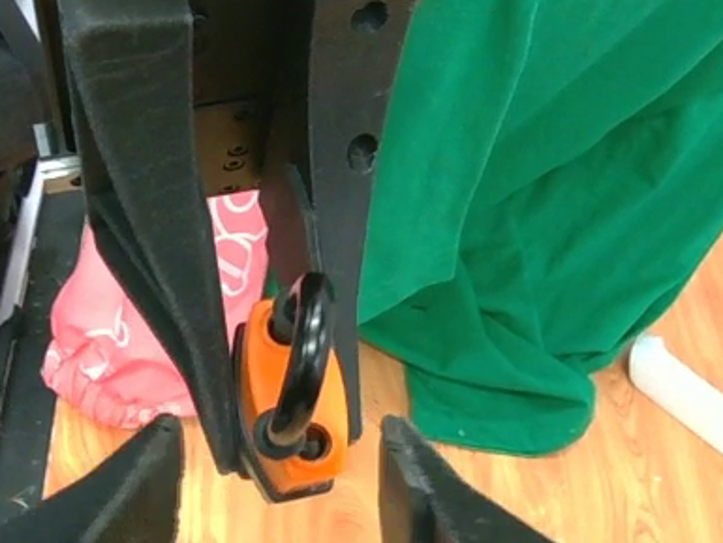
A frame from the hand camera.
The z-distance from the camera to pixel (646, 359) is 0.58 m.
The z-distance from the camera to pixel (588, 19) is 0.37 m.
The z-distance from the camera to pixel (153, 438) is 0.12 m.
